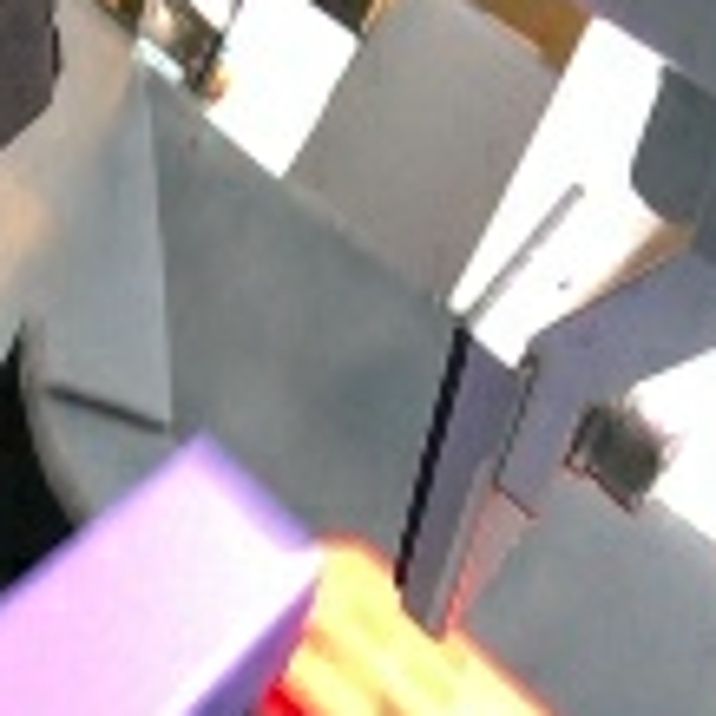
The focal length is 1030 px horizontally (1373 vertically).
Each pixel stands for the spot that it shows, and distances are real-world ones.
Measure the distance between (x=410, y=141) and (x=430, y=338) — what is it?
1.211 metres

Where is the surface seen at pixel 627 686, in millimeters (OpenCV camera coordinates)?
(142, 134, 577)

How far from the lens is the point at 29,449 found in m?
0.204

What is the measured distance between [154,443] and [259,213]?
0.471ft

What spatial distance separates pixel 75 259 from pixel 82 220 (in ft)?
0.081

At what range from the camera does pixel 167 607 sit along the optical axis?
0.168m

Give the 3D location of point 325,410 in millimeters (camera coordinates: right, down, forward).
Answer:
(-22, 25, 648)

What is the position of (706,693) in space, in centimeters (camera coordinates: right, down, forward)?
(18.1, 13.4, 57.4)

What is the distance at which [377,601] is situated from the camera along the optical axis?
396 millimetres

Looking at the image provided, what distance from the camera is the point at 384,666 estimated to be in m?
0.324

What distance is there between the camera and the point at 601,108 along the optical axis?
49.15 inches

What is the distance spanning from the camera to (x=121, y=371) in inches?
23.84

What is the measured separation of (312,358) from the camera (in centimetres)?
65.8

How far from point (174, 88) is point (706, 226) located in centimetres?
64.6

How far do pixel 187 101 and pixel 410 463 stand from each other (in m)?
0.248

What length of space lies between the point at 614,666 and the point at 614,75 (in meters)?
0.778

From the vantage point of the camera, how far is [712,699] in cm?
57.2

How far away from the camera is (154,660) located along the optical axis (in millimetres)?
160
